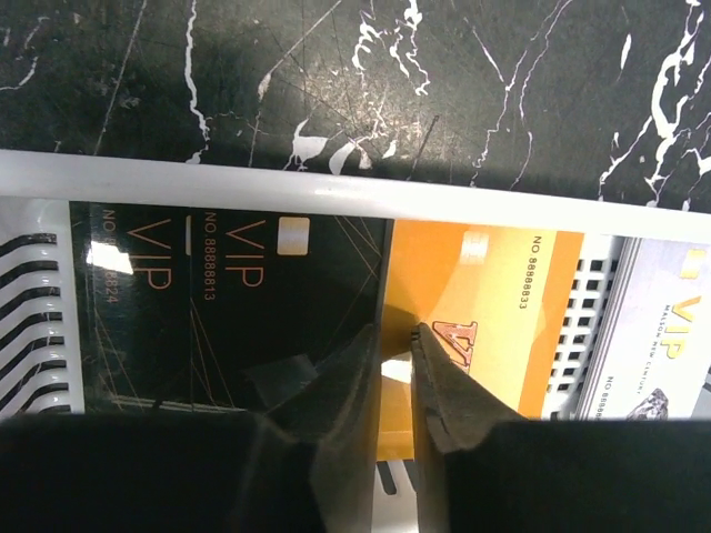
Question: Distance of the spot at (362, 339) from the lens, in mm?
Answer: Close to 128 millimeters.

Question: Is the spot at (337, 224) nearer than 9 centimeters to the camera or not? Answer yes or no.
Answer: No.

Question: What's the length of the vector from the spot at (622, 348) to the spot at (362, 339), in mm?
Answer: 110 millimeters

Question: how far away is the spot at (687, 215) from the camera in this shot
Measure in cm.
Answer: It's roughly 12.6 centimeters from the lens.

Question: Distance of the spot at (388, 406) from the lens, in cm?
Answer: Looks like 15.5 centimeters.

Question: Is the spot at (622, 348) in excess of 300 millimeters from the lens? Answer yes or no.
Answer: No.

